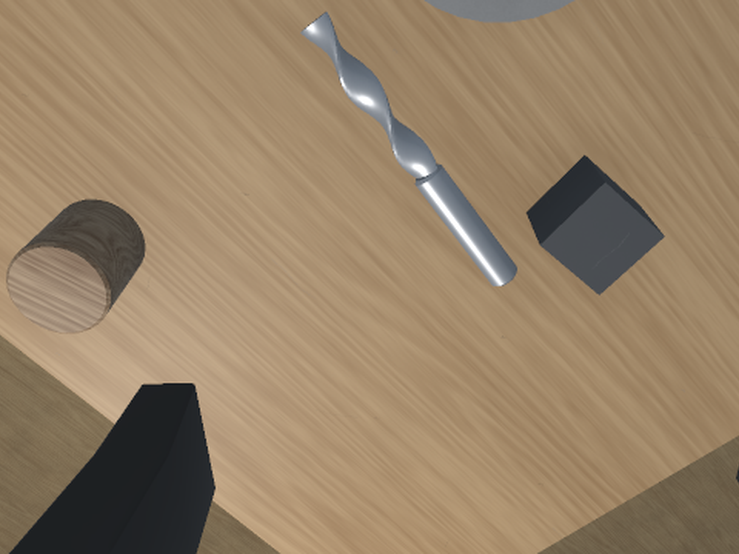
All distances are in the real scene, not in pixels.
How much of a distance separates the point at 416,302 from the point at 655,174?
109 mm

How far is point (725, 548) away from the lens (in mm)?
1274

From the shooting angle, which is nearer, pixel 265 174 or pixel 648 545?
pixel 265 174

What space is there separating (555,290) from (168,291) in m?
0.165

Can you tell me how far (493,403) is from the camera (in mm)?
345

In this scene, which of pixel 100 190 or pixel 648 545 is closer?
pixel 100 190

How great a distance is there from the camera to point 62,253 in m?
0.267

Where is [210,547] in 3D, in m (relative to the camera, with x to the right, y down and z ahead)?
(-0.274, 0.465, 1.303)

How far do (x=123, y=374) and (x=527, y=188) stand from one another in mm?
196

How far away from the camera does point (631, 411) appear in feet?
1.131

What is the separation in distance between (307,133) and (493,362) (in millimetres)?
130

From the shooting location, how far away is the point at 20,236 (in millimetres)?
314

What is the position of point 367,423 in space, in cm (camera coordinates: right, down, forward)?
(-0.1, 6.9, 35.2)

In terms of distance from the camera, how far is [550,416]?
13.67 inches

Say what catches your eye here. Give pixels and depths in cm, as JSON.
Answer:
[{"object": "cylinder", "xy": [76, 266], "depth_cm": 26.9}, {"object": "block", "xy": [593, 225], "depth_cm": 27.0}]

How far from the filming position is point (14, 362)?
1142 mm

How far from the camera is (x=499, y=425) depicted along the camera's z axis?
0.350m
